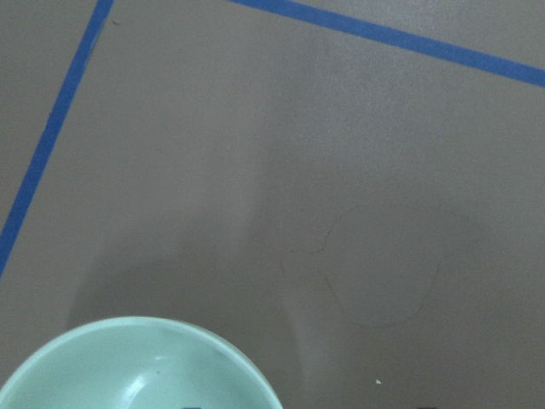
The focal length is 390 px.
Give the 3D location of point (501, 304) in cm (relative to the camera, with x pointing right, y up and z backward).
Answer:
(12.1, -5.4, -20.8)

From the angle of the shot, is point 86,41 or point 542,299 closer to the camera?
point 542,299

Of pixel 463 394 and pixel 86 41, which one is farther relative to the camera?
pixel 86 41

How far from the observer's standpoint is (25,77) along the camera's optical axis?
24.0 cm

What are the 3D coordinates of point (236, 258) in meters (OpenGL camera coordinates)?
(-0.020, -0.031, -0.220)

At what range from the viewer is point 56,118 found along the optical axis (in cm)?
23.5

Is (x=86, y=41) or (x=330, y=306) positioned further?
(x=86, y=41)

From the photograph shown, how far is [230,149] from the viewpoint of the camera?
8.93 inches

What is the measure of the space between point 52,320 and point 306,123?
7.20 inches

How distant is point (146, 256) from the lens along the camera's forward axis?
22.3 cm

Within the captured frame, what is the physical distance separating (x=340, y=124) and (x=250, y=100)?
54 millimetres

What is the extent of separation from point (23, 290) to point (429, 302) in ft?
0.75

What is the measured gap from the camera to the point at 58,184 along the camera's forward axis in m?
0.23

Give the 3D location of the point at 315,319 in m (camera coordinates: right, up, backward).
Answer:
(0.023, -0.063, -0.213)

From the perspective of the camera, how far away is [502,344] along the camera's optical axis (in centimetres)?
20.6

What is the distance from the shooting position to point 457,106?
0.22 metres

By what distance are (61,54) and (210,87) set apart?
0.10m

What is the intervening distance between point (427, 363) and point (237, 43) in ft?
0.68

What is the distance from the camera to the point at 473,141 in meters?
0.22

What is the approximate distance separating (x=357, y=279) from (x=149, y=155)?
13.8 centimetres

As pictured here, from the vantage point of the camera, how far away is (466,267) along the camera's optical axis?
21.1cm
